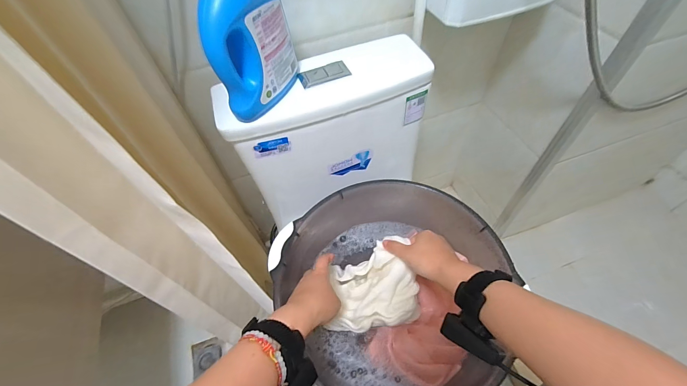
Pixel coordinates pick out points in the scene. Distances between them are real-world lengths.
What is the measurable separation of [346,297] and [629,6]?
663 millimetres

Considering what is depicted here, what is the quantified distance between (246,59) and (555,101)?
26.16 inches

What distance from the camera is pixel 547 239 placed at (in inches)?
40.76

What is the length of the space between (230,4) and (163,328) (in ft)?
3.556

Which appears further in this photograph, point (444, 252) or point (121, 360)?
point (121, 360)

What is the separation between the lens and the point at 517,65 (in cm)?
76.5

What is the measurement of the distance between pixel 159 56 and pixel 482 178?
3.015ft

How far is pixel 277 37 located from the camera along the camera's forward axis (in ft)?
1.423

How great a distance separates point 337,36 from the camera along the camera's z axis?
23.84 inches

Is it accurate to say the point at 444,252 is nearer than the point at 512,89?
Yes

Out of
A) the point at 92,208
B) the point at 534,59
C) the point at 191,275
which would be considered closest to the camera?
the point at 92,208

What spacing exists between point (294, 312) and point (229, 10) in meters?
0.361

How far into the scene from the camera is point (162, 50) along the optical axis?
50.4 cm

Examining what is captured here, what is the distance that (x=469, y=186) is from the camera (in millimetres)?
1079

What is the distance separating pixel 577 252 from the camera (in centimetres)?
99.2

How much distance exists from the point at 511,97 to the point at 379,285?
0.634m

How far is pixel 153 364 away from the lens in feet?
3.410

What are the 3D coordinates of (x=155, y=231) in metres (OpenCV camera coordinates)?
(-0.217, 0.044, 0.356)

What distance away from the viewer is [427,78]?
52.3cm

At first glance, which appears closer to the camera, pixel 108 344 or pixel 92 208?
pixel 92 208

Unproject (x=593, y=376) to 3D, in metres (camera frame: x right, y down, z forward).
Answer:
(0.189, 0.138, 0.234)

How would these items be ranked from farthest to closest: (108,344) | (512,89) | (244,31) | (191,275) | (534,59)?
(108,344), (512,89), (534,59), (191,275), (244,31)

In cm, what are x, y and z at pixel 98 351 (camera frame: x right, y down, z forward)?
(-71.9, 46.4, 90.8)
